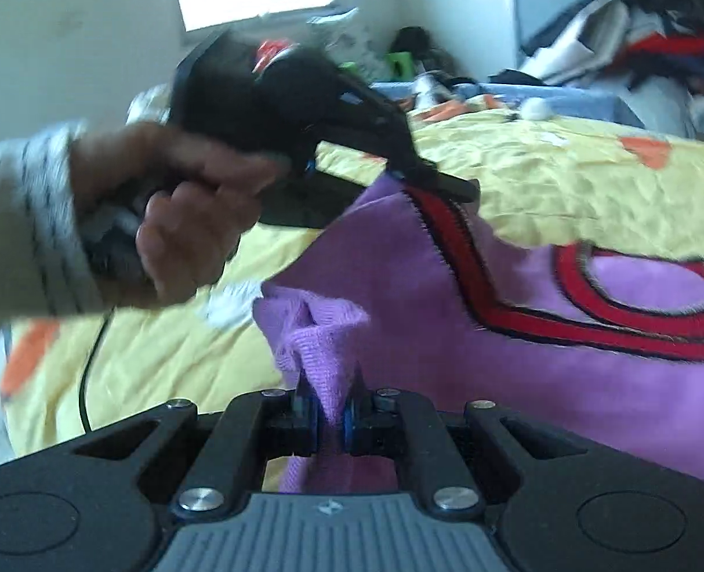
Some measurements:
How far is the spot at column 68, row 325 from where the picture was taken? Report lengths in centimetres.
Around 35.3 cm.
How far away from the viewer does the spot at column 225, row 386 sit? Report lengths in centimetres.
Looks like 26.7 cm.
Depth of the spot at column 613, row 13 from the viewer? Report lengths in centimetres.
The camera is 131.8 cm from the spot at column 613, row 13.
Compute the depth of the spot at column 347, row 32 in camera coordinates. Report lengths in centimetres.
I'd estimate 223.7 cm.
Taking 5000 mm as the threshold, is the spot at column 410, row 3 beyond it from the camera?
No.
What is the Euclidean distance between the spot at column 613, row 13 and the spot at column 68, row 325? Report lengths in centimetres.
My estimate is 206.8 cm.
